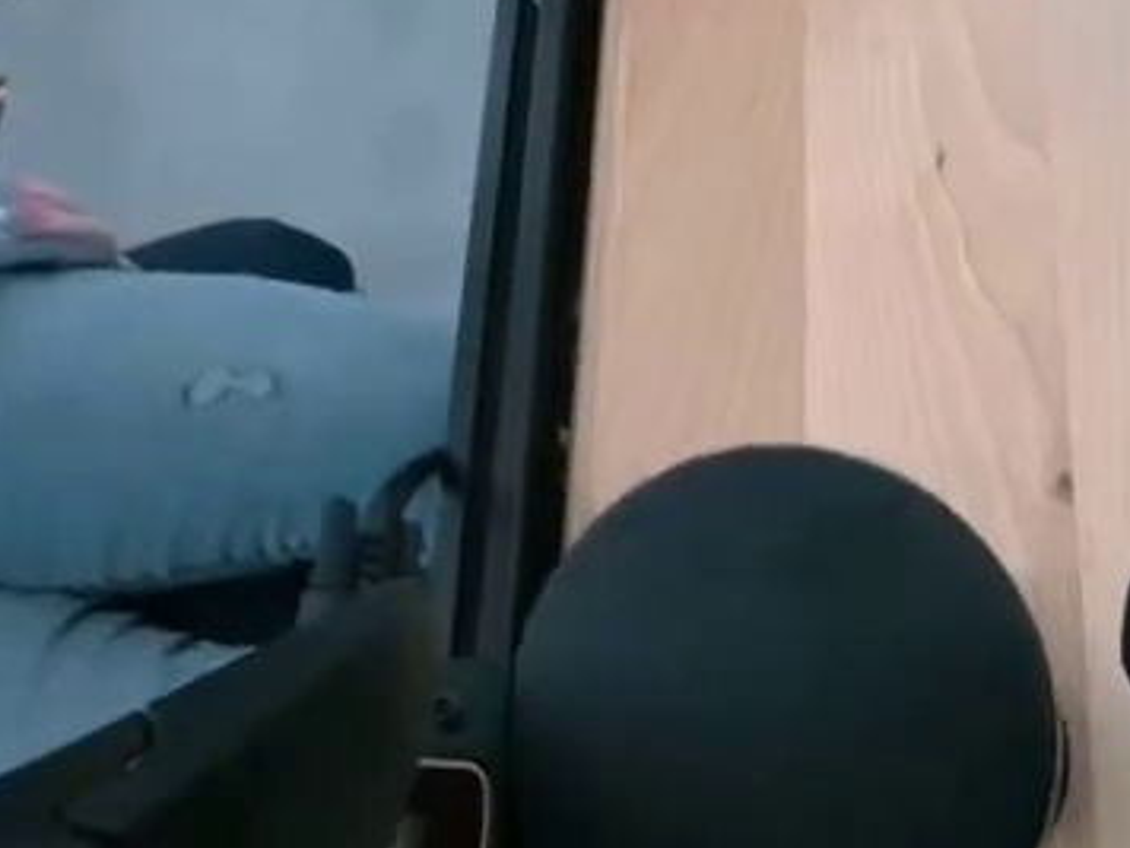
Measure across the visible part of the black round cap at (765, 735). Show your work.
Physical span ≈ 4.6 cm
Opposite edges: (512, 735), (1058, 735)
Apparent span = 1058 − 512 = 546 px
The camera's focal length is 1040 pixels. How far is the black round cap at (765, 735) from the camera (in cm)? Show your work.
Distance = focal length × physical span ÷ apparent span = 1040 × 4.6 ÷ 546 = 8.8 cm
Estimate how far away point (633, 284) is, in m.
0.22
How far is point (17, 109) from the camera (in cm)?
162.5
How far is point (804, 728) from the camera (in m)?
0.08
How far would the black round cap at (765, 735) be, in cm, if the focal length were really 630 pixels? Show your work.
Distance = focal length × physical span ÷ apparent span = 630 × 4.6 ÷ 546 = 5.3 cm
